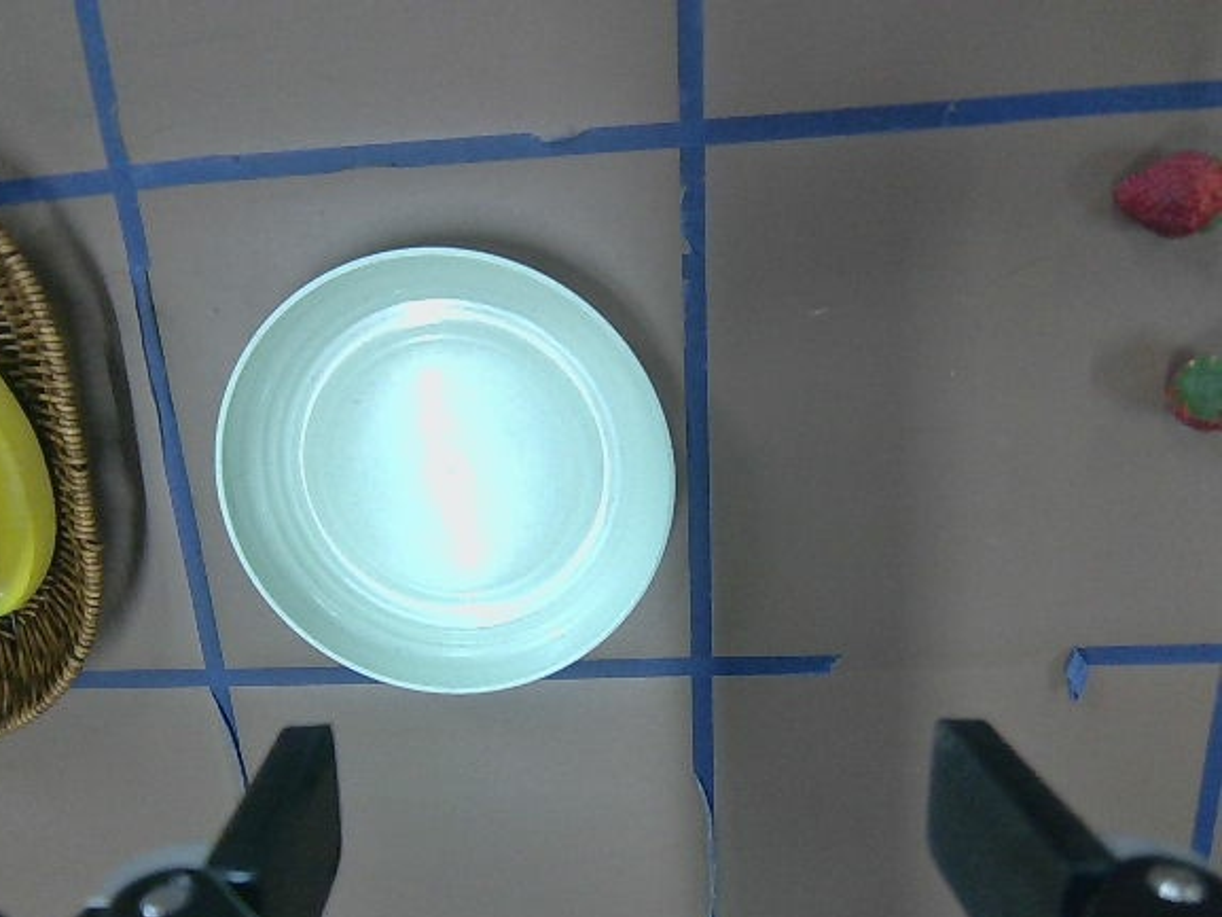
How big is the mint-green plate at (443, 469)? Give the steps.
Physical size ~ 19.7 cm
Edge pixels: (214, 471), (674, 471)
Size in pixels = 674 - 214 = 460 px
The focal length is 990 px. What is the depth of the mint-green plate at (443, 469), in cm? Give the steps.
Distance from the camera = focal length * physical size / size in pixels = 990 * 19.7 / 460 = 42.4 cm
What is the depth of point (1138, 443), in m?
0.418
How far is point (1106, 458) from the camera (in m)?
0.421
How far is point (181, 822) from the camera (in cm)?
51.9
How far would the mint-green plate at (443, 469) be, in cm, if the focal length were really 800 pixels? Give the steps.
Distance from the camera = focal length * physical size / size in pixels = 800 * 19.7 / 460 = 34.3 cm
